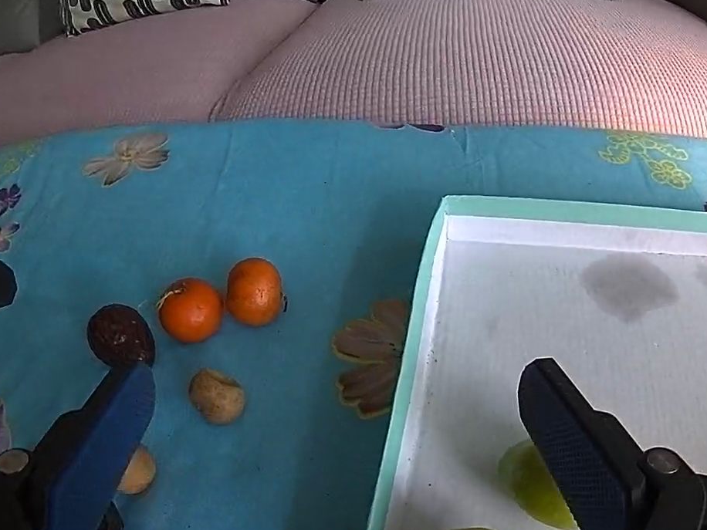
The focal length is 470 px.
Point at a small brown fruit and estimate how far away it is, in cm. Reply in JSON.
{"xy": [217, 395], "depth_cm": 19.8}
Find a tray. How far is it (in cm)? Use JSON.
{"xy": [675, 342], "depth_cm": 19.1}
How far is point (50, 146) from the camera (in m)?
0.440
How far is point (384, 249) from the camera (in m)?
0.279
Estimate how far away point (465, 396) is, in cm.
19.8
